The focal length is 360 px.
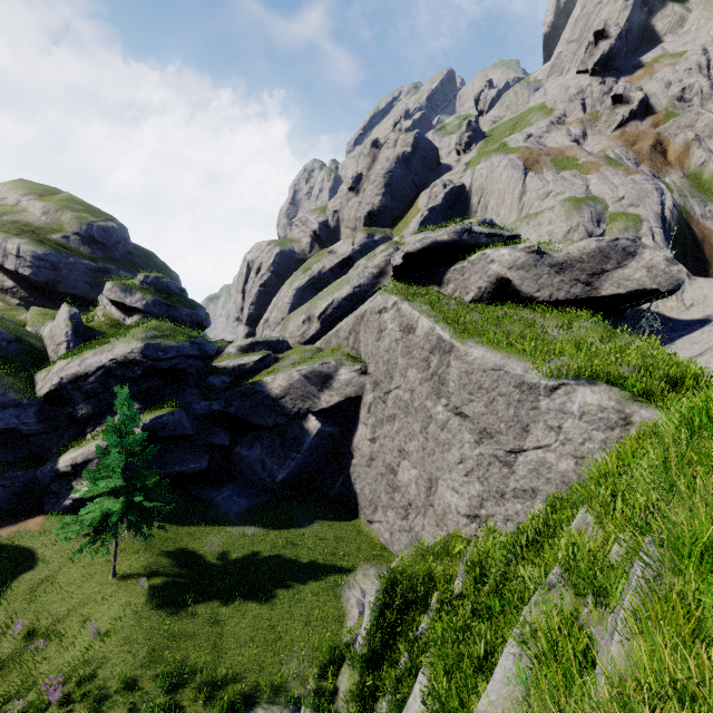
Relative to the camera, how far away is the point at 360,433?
98.4 feet

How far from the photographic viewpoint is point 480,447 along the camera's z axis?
59.7 feet

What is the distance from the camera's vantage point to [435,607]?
13484 millimetres

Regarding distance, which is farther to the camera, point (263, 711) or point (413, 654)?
point (263, 711)

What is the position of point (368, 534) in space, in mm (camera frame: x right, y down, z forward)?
(881, 13388, 26859)

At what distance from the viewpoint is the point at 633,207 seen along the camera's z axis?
36.7 m

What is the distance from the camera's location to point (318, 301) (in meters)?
41.3

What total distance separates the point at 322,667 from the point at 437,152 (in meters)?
78.0

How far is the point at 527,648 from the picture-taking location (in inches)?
219

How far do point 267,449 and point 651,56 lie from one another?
91.5 m

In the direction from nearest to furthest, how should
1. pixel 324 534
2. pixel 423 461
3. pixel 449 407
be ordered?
pixel 449 407
pixel 423 461
pixel 324 534

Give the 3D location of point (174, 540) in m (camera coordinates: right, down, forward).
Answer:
(-11.96, 12.11, 23.41)

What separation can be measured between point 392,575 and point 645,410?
11965mm

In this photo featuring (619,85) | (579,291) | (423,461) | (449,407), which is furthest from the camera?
(619,85)

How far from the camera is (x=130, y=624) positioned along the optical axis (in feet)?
56.0

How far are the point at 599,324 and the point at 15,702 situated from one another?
1293 inches

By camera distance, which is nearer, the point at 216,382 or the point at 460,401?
the point at 460,401

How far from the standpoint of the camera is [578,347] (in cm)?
1820

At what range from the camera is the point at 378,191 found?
208 ft

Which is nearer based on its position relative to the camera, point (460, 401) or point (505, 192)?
point (460, 401)

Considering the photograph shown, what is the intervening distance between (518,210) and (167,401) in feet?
143

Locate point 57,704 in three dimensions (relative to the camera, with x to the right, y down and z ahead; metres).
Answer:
(-11.92, 13.87, 14.20)

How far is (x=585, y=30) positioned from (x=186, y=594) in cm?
11814
